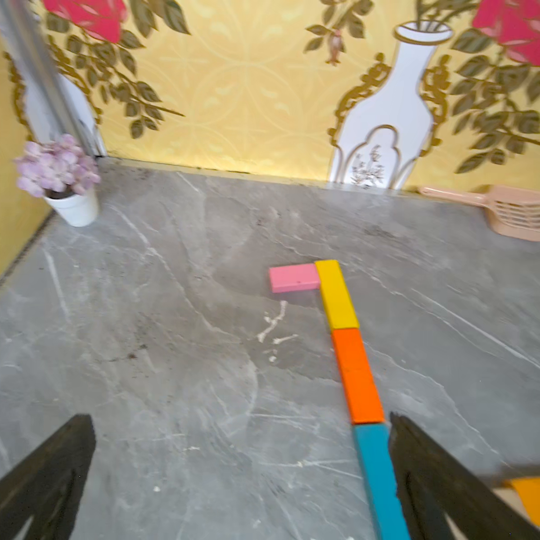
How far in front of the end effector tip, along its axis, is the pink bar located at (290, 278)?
27.0cm
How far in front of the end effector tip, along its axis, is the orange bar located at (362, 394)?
14.9cm
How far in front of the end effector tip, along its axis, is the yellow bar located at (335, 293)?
24.9cm
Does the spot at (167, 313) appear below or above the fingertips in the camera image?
above
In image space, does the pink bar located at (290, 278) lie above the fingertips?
yes
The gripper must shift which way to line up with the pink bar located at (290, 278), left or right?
right
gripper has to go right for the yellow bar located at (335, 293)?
yes
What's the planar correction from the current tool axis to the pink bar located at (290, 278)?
right: 7.1cm; down: 10.1cm
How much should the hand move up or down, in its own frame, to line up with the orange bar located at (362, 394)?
down: 15.7cm
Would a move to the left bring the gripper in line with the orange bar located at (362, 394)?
no
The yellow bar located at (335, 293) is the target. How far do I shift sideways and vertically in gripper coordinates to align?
right: 12.3cm; down: 11.0cm
